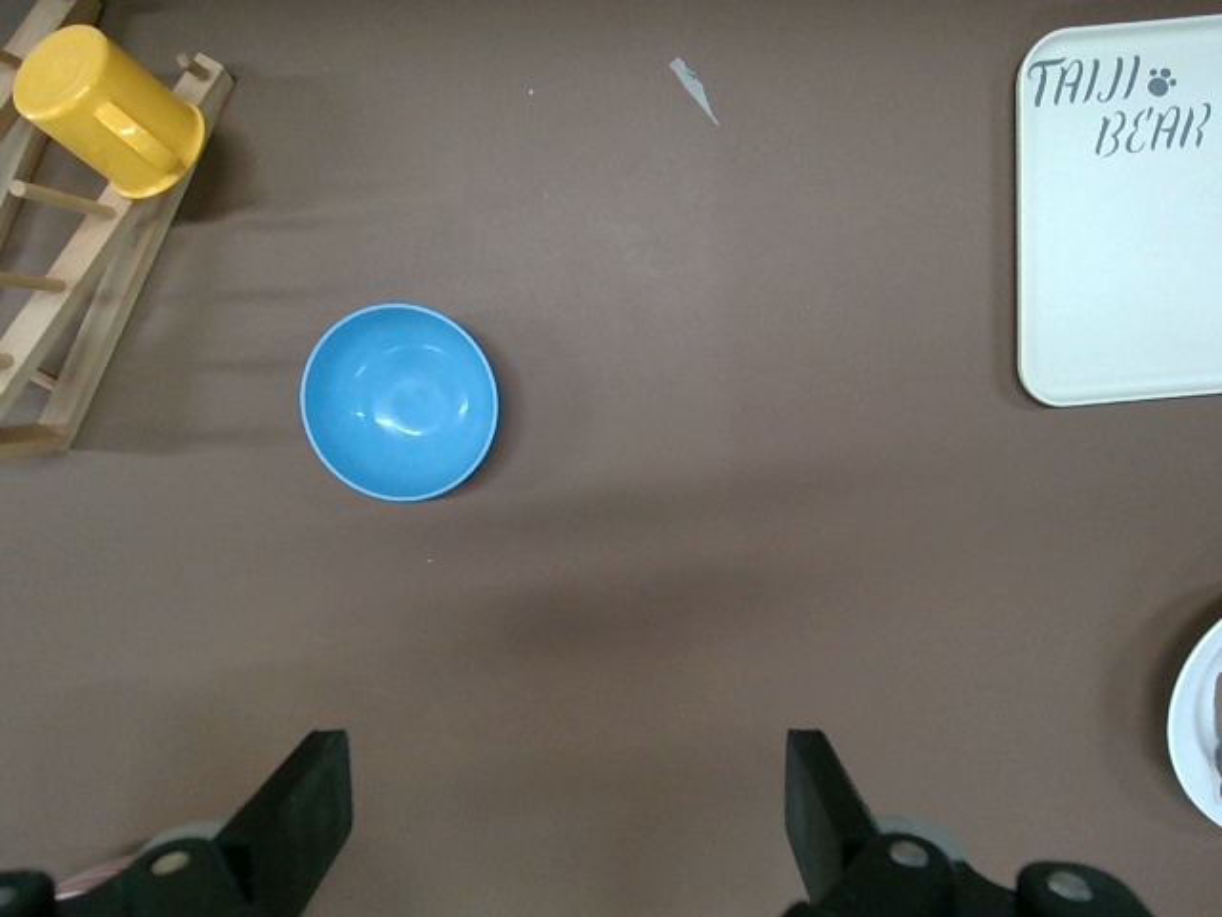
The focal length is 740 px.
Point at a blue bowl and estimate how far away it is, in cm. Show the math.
Pixel: (396, 383)
Endpoints: (300, 402), (497, 402)
Size in the image = 497 - 300 = 197 px
Actual size ~ 13.5 cm
Distance from the camera = focal length * actual size / size in the image = 740 * 13.5 / 197 = 50.7 cm
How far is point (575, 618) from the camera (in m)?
0.579
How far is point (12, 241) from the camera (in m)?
0.532
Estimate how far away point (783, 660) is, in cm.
58.5
